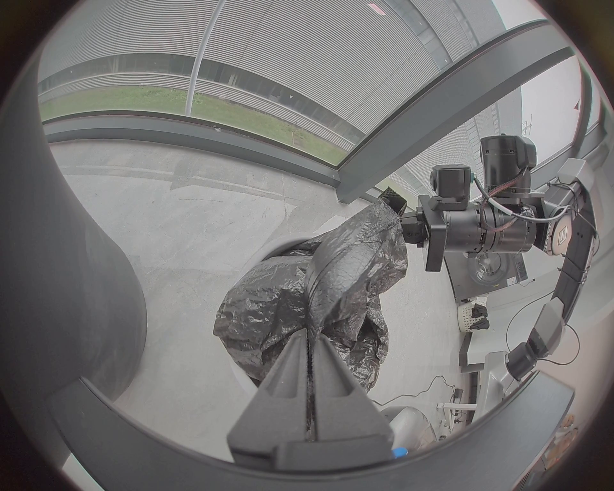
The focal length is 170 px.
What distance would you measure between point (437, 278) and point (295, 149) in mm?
1484

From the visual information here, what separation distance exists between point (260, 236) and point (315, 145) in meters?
0.43

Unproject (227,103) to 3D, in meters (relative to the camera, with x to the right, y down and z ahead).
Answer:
(-0.244, -0.439, 0.377)

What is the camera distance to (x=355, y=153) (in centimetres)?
63.1

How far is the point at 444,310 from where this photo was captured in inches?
43.59

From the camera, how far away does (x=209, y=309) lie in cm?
31.4

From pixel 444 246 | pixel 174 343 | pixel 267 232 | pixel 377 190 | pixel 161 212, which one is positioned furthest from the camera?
pixel 377 190

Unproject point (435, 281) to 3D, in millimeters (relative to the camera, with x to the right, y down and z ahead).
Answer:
(1038, 286, 1124)

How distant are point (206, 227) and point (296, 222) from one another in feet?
0.89

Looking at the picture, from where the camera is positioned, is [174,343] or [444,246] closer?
[444,246]

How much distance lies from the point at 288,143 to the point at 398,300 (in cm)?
85.2

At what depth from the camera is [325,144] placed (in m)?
0.60

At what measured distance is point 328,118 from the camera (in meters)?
0.49

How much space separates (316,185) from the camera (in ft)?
2.18

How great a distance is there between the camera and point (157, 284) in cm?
26.8

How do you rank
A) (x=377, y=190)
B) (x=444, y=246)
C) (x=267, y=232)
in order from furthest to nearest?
(x=377, y=190)
(x=267, y=232)
(x=444, y=246)

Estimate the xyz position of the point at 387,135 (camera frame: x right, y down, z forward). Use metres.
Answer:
(0.293, -0.408, 0.501)

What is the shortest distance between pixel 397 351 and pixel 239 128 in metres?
1.09

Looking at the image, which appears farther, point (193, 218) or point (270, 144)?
point (270, 144)

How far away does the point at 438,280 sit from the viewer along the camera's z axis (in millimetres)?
1194

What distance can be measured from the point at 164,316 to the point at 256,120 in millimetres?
611

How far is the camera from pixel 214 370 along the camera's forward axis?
0.881 ft

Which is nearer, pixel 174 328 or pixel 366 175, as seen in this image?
pixel 174 328
